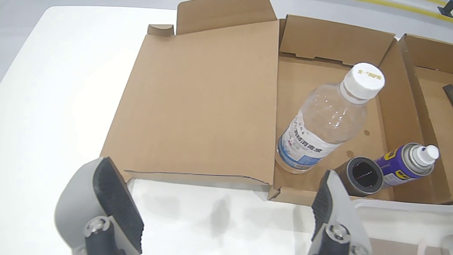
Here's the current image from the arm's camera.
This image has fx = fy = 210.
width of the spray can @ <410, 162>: 4.3 cm
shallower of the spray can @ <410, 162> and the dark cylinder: The spray can
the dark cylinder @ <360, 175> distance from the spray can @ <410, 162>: 5.6 cm
